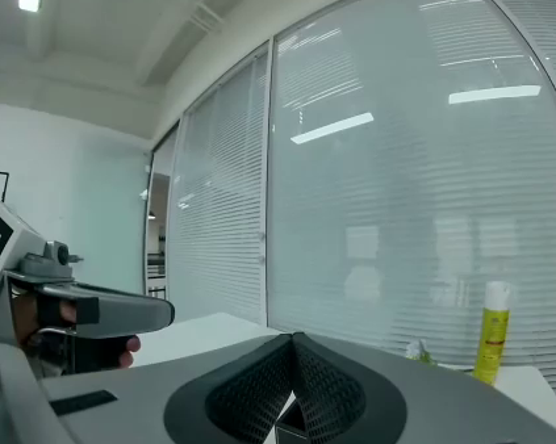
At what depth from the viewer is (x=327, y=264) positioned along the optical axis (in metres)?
0.624

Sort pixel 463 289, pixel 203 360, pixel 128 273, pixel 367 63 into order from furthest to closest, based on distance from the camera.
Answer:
pixel 128 273
pixel 367 63
pixel 463 289
pixel 203 360

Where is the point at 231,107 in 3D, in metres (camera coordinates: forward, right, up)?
(1.134, -0.291, 0.703)

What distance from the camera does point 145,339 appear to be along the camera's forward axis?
1.892 ft

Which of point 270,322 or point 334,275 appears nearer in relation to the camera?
point 334,275

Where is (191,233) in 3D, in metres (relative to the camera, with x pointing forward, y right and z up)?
(1.242, -0.558, -0.067)

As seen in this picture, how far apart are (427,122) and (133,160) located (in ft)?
8.805

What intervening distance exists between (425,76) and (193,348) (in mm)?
1136

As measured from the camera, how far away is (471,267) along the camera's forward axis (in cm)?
35.4

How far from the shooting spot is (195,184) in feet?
4.219

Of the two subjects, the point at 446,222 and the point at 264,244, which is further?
the point at 264,244

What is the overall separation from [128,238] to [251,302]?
1942 mm

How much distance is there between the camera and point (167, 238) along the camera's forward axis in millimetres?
1510

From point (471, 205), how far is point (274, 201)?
665mm

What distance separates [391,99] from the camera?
0.531m

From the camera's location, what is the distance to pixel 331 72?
691 mm

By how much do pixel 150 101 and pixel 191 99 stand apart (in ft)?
4.290

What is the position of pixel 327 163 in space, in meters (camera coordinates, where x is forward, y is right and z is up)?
(0.664, 0.170, 0.205)

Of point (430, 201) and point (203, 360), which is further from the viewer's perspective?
point (430, 201)

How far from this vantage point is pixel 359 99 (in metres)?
0.605

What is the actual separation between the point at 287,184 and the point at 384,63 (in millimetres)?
583

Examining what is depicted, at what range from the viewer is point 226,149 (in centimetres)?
108.9

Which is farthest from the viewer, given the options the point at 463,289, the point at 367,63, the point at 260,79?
the point at 260,79
